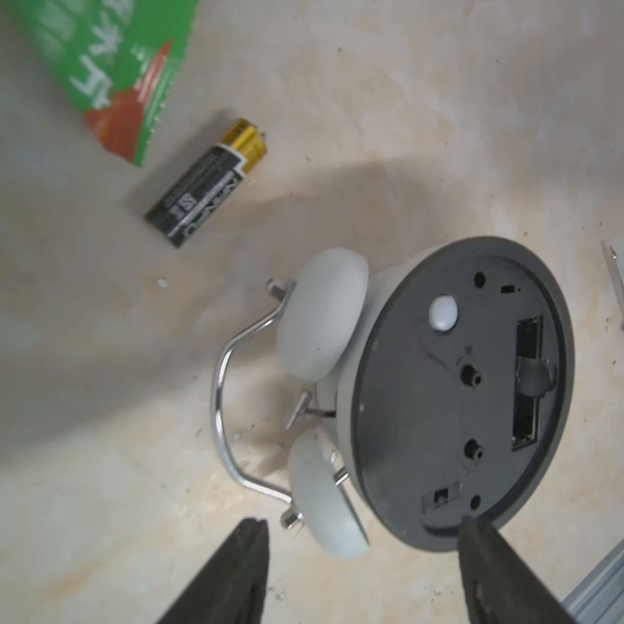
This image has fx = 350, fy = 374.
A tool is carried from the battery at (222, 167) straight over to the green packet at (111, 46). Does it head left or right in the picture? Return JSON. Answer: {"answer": "left"}
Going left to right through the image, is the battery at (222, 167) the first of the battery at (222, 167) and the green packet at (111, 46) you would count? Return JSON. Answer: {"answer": "no"}
